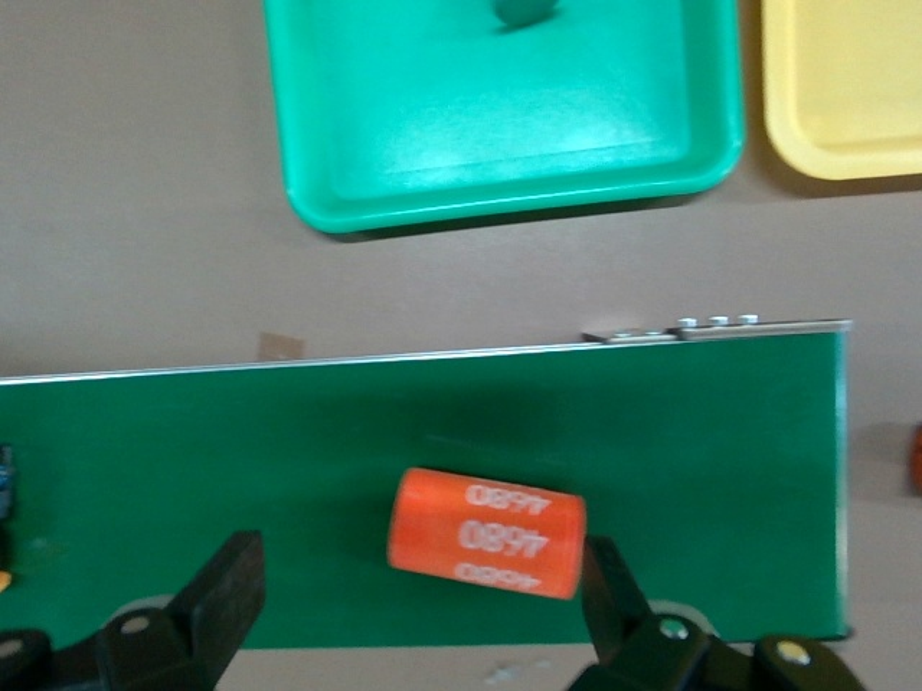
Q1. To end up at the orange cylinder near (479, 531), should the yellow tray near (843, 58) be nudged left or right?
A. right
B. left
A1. B

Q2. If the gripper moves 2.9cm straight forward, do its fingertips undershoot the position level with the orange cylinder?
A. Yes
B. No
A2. A

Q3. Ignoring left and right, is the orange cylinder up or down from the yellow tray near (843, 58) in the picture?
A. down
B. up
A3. A

